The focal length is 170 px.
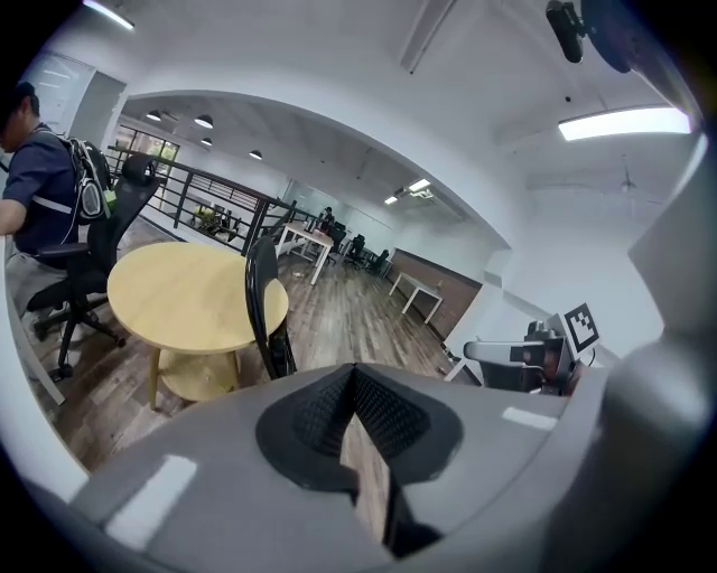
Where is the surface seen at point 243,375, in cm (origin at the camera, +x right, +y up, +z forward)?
(-69.3, -59.1, 87.5)

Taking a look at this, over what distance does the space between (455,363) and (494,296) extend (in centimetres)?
132.7

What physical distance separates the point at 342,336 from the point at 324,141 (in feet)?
20.328

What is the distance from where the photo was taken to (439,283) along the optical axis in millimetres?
4004

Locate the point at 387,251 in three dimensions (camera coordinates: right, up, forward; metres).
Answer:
(1.237, 1.151, 6.089)

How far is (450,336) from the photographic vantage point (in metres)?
2.852

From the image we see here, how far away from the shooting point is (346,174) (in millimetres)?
5409

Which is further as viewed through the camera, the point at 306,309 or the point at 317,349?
the point at 306,309

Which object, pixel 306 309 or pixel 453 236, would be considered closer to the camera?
pixel 306 309

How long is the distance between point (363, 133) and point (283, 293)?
199.9 centimetres

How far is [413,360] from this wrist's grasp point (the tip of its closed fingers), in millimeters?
2299

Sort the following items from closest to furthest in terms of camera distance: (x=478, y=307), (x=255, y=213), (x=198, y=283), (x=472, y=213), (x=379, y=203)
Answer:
(x=198, y=283) < (x=255, y=213) < (x=472, y=213) < (x=478, y=307) < (x=379, y=203)

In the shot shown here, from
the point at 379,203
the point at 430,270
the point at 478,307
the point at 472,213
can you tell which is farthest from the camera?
the point at 379,203

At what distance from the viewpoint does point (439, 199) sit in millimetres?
3707

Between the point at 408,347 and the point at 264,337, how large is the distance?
235.4 cm

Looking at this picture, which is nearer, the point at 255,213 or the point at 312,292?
the point at 255,213

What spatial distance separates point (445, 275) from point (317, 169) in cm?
543.1

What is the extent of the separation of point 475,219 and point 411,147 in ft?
4.632

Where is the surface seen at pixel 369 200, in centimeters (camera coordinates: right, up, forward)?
(56.1, 293.0, 568.7)

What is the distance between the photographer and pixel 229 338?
12.84 inches

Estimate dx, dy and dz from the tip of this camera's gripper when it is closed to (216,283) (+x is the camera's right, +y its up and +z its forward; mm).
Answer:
(-454, 49, 353)

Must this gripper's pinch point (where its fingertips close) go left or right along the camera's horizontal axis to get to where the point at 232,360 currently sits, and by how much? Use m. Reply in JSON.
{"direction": "left", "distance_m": 0.462}

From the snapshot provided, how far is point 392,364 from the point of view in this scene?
1.769 metres

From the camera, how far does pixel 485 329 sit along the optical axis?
2344 millimetres

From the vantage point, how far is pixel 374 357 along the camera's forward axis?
1.743 meters

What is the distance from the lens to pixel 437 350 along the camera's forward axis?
2.689m

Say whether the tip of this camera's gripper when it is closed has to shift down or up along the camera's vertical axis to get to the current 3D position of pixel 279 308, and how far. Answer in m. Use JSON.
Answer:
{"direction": "down", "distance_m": 0.035}
